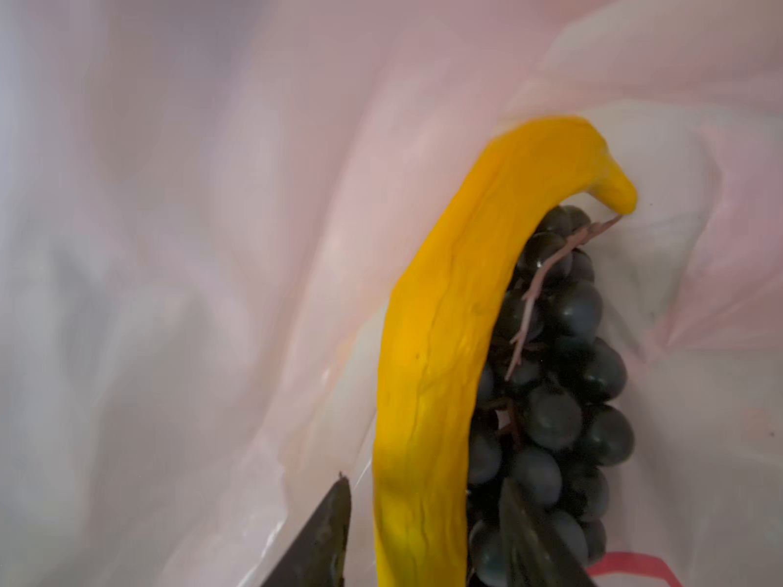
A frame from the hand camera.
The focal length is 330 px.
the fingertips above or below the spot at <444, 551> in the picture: above
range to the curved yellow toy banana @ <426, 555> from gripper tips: 14 millimeters
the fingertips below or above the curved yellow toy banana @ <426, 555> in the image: above
